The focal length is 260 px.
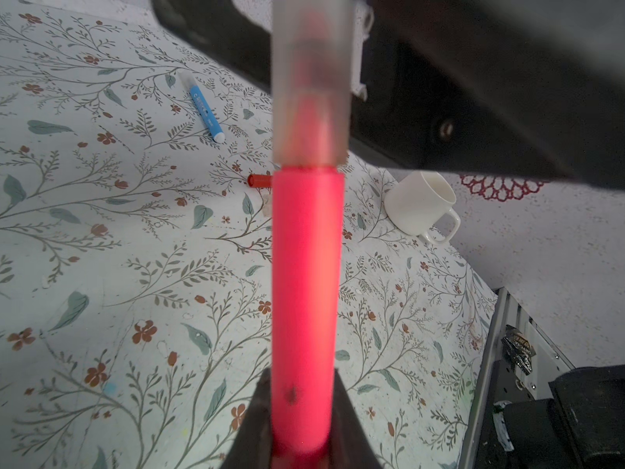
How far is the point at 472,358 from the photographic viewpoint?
0.397 meters

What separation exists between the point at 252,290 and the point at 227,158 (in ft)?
0.593

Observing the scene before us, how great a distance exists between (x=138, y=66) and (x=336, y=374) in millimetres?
452

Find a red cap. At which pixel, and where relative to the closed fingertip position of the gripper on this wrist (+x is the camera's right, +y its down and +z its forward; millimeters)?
(259, 180), offset (-66, -117, 249)

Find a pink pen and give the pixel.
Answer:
[305,284]

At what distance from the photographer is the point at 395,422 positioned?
0.274m

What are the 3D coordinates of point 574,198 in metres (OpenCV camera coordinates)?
(0.451, -0.058, 0.473)

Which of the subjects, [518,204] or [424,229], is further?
[518,204]

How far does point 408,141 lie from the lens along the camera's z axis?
0.286ft

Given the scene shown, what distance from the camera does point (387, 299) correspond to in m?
0.367

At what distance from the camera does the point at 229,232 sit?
29.0 cm

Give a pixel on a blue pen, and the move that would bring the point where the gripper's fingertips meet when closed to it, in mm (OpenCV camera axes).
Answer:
(205, 108), offset (-147, -217, 268)

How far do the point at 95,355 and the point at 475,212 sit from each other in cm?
64.6

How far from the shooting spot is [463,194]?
1.893ft

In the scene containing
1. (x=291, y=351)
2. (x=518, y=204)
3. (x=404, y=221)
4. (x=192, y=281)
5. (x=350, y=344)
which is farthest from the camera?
(x=518, y=204)

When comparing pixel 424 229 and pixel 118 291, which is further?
pixel 424 229

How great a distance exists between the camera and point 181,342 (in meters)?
0.209

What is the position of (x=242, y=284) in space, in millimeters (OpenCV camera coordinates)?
(-72, 48, 264)

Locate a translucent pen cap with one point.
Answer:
[312, 81]

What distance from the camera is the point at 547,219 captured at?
505 mm

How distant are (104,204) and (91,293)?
0.267 feet
